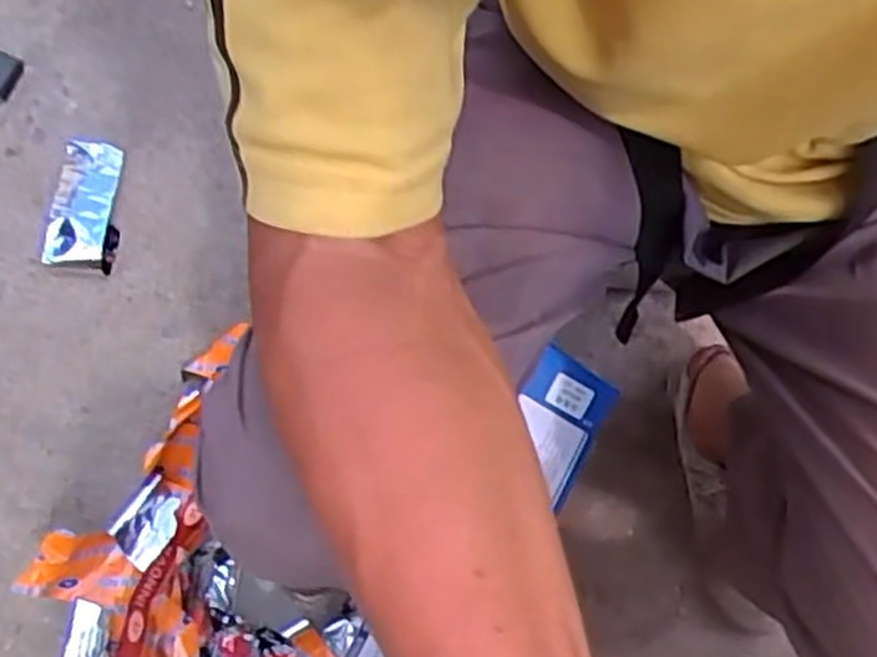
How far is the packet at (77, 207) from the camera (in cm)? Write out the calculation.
Edge pixels: (93, 141), (76, 267)
Real span ≈ 13.3 cm
Span in pixels = √((93 − 76)² + (267 − 141)²) = 127 px
Focal length ≈ 890 px
Depth = focal length × real span / span in pixels = 890 × 13.3 / 127 = 93.2 cm
